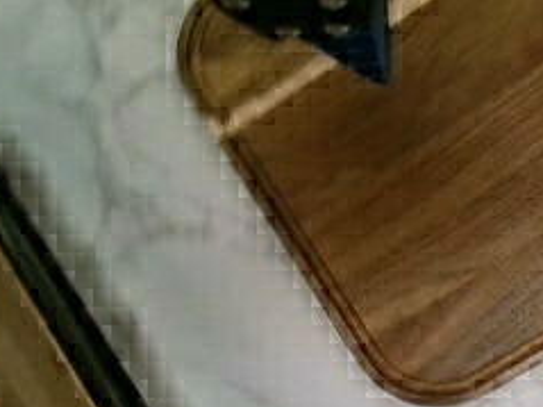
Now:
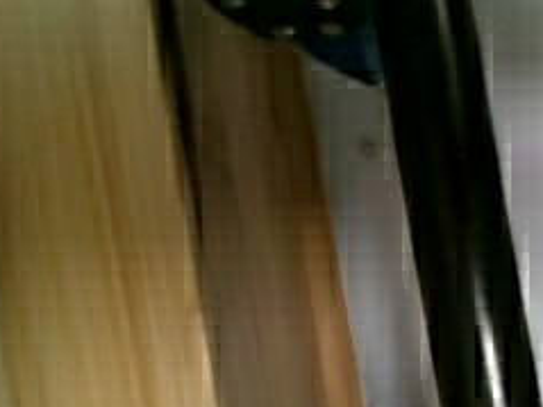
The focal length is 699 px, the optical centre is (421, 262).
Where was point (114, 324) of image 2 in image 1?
out of view
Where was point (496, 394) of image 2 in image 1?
out of view
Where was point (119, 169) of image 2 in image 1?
out of view
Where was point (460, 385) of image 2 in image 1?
out of view
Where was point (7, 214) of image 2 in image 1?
out of view
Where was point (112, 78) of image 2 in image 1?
out of view
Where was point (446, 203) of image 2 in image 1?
[102, 392]
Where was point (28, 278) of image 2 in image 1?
out of view
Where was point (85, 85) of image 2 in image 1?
out of view
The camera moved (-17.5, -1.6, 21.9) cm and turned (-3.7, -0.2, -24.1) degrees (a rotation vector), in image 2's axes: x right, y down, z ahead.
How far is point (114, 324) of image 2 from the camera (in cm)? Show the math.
Same point in image 1: out of view, so can't triangulate
Estimated depth ≈ 10.4 cm
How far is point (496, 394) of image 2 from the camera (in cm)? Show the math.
Same point in image 1: out of view, so can't triangulate
Estimated depth ≈ 14.1 cm
